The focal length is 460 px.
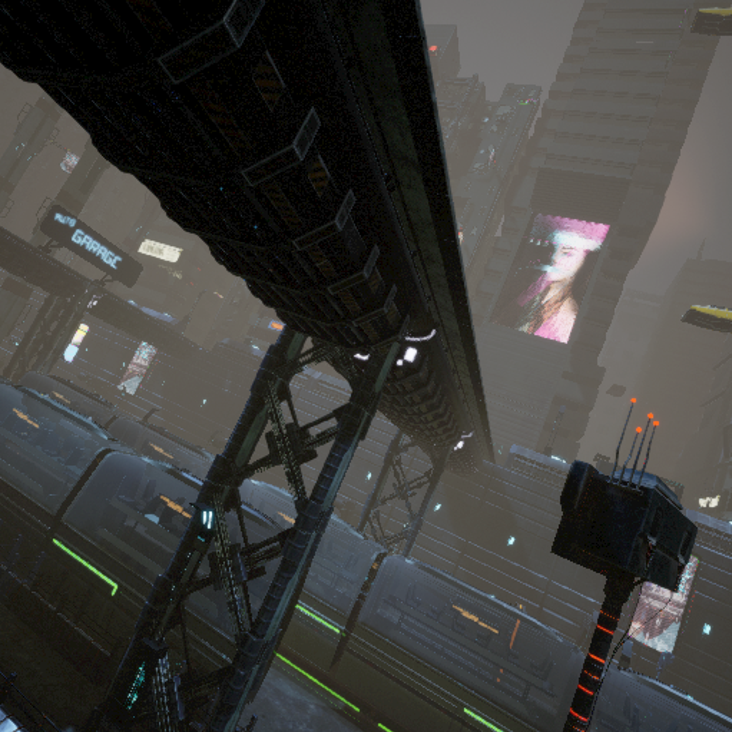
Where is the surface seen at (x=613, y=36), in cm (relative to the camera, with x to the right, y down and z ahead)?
(2873, -3814, 5457)

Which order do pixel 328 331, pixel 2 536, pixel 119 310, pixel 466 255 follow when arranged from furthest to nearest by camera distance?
pixel 466 255 > pixel 119 310 > pixel 2 536 > pixel 328 331

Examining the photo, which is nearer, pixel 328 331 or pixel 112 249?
pixel 328 331

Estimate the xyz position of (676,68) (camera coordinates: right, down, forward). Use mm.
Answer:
(38280, -36638, 58045)

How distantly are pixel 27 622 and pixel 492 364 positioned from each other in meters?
43.5

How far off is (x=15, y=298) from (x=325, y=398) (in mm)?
28475

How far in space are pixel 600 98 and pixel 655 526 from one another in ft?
196

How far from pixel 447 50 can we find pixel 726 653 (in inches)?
2813

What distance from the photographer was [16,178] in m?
46.0

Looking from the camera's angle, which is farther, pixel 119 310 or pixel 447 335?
pixel 119 310

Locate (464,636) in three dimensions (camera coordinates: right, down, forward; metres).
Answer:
(3.96, 10.85, 18.20)

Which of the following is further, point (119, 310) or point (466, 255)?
point (466, 255)

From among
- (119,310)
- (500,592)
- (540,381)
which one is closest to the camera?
(500,592)

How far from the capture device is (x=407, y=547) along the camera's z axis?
72.1 ft

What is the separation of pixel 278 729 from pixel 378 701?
13.2 ft

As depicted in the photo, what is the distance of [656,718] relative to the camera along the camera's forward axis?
2712cm

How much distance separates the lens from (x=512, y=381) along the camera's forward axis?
4767 cm

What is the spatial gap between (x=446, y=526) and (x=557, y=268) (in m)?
49.3

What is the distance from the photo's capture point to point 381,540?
22.4 metres

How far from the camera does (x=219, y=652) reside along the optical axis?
1235 centimetres

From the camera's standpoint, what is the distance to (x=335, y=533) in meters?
36.3

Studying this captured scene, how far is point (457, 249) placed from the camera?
8268mm

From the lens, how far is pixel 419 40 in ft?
16.0
